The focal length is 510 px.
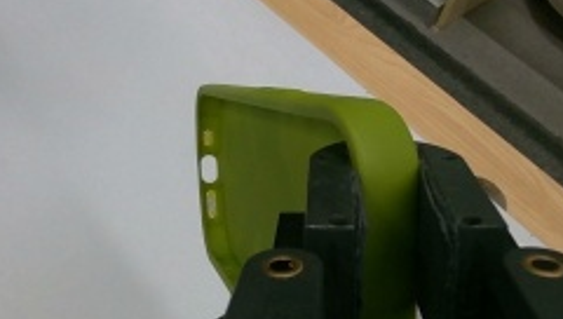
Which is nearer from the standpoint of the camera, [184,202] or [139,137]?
[184,202]

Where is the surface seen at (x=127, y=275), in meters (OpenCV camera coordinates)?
(-0.101, 0.077, 0.353)

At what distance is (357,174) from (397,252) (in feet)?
0.05

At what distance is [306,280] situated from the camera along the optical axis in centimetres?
6.7

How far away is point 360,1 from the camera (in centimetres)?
170.6

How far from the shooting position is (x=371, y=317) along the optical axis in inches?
3.49

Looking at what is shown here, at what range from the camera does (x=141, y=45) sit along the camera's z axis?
483mm

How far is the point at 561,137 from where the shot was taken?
1.45 metres

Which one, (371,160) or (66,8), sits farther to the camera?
(66,8)

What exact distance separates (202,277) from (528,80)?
152.7cm

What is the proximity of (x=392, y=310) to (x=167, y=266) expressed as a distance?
0.29m

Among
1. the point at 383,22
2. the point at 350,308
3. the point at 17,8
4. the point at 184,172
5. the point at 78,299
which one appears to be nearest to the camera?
the point at 350,308

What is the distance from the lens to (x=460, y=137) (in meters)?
0.51

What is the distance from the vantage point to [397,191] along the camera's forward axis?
88 millimetres

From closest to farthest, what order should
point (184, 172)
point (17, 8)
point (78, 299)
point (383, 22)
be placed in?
point (78, 299) → point (184, 172) → point (17, 8) → point (383, 22)

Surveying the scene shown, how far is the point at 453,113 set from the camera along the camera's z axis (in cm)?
52.6

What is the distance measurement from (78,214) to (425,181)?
0.33m

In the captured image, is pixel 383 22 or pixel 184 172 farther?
pixel 383 22

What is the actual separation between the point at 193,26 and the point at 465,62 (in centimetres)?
128.2

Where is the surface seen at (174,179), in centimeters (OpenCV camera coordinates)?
(-8.1, 1.5, 40.3)

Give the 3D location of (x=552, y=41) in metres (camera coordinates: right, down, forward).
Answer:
(0.972, -0.426, 1.728)

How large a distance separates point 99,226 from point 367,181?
1.048 ft

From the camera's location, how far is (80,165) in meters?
0.40
